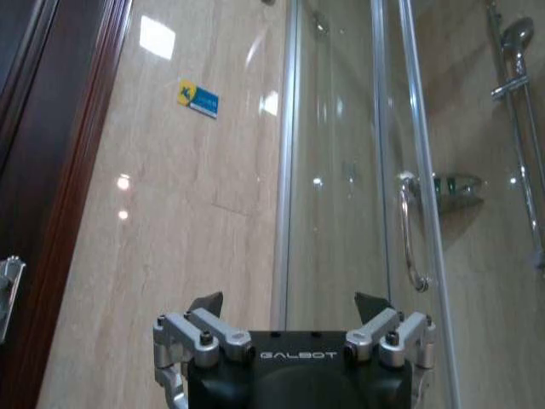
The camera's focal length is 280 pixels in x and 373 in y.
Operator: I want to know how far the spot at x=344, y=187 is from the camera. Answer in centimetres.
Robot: 65.9
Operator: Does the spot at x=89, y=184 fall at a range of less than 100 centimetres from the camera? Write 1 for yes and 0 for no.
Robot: 1
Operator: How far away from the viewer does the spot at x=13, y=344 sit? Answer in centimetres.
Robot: 51.4
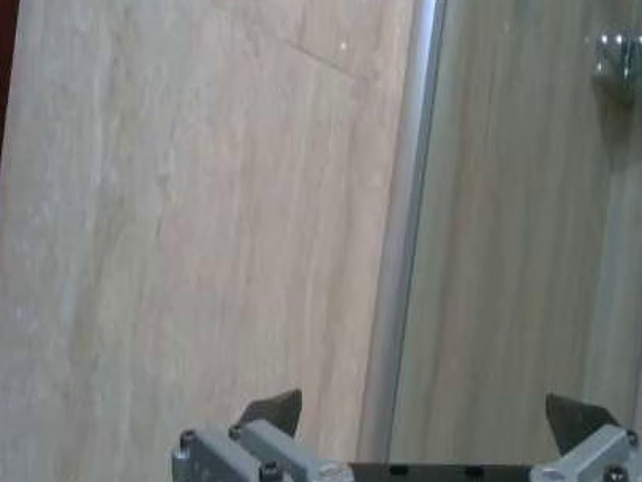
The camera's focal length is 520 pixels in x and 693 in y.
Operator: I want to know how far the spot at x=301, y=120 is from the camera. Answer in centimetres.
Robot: 68.1
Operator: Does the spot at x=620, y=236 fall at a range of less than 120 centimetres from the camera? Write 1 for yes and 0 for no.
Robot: 1
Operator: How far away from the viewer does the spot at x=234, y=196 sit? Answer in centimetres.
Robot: 63.6
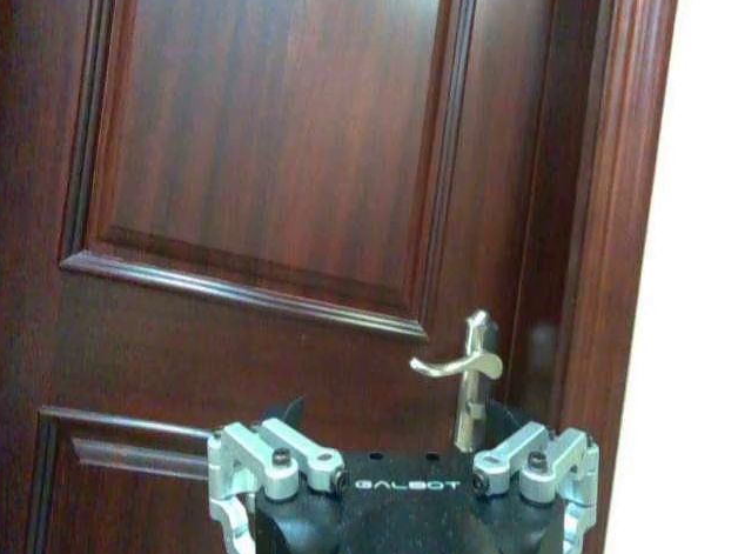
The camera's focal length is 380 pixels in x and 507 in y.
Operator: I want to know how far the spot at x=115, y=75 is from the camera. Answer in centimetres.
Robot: 43.1
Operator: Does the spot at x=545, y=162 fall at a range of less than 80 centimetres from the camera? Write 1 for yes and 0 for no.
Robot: 1
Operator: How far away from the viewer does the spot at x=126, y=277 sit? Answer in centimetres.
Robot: 43.0
